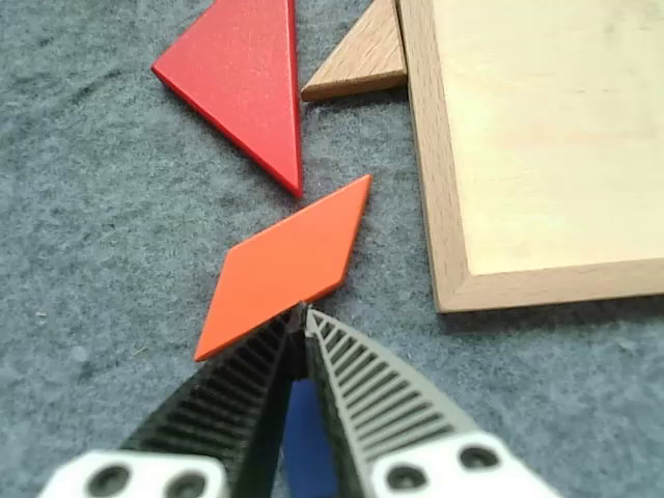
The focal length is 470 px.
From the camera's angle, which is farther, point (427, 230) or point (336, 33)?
point (336, 33)

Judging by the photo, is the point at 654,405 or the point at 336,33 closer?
the point at 654,405

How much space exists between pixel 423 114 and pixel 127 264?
0.107 meters

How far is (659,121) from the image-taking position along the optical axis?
0.143 m

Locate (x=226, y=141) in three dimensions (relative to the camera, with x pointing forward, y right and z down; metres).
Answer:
(0.157, -0.035, -0.036)

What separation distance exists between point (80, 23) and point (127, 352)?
0.120m

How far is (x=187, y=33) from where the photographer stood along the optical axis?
158 mm

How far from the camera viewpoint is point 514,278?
5.18 inches

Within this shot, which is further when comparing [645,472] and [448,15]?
[448,15]

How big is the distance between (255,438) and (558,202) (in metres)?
0.109

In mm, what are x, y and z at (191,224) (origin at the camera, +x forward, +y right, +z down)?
(152, -46, -8)

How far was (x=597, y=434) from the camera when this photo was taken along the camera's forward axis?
5.05 inches

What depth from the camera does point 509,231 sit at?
13.9 centimetres

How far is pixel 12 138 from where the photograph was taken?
6.48 inches

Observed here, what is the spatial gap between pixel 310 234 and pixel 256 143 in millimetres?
34

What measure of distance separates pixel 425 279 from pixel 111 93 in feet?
0.410

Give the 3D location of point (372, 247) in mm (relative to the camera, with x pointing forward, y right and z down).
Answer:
(146, 13, -1)

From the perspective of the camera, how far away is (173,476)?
7.0cm

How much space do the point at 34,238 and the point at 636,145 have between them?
19.3 centimetres

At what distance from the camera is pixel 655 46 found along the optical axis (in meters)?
0.148

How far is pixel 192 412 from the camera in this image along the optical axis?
0.291ft
